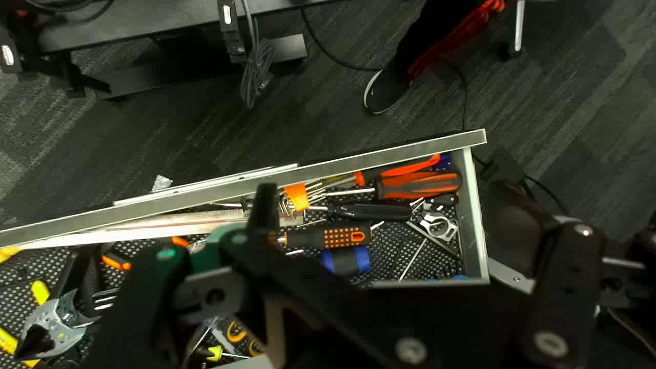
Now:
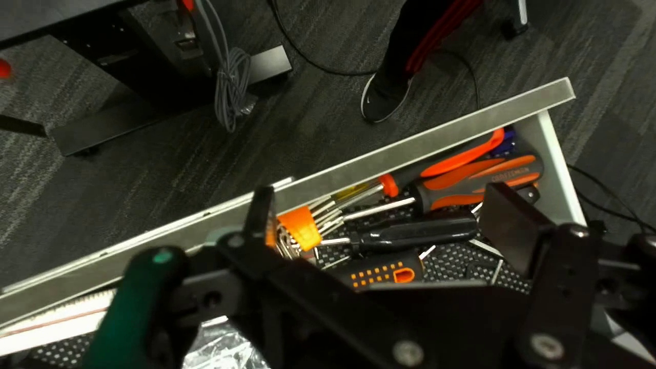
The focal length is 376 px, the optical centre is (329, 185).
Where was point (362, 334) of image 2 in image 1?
on the gripper
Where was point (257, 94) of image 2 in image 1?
[273, 72]
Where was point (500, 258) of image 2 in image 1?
[425, 237]
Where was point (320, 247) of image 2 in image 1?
[307, 210]
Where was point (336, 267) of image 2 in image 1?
[316, 224]
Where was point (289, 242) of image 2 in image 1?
[288, 203]
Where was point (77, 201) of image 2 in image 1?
[103, 140]
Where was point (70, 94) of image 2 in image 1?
[107, 44]
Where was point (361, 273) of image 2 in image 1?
[330, 231]
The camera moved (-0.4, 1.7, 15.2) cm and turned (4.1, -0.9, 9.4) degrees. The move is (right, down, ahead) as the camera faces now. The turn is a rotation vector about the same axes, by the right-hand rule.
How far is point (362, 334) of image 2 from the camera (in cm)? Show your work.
In image 1: it moves with the camera, so can't triangulate
Estimated depth ≈ 7.2 cm
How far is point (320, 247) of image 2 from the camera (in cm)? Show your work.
In image 1: (307, 210)
Lens distortion: small
With the camera's turn undone = (307, 210) rotated by (-4.1, 0.9, -9.4) degrees = (319, 240)
Disparity in y = 240 - 247 = -7 px, too small to triangulate
Estimated depth ≈ 30.8 cm
